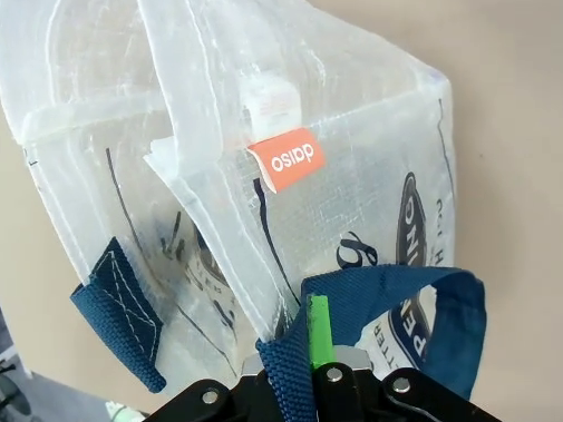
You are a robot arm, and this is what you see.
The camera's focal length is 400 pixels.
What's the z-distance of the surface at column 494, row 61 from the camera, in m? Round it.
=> About 0.30 metres from the camera.
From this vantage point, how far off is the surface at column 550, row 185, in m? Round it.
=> 0.31 metres from the camera.
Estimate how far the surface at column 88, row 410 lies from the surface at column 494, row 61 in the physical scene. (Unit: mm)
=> ~2466 millimetres
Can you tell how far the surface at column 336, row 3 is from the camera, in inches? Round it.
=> The camera is 13 inches from the surface at column 336, row 3.
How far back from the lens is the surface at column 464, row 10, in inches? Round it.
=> 12 inches, roughly.
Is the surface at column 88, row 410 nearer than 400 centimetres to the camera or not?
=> Yes.
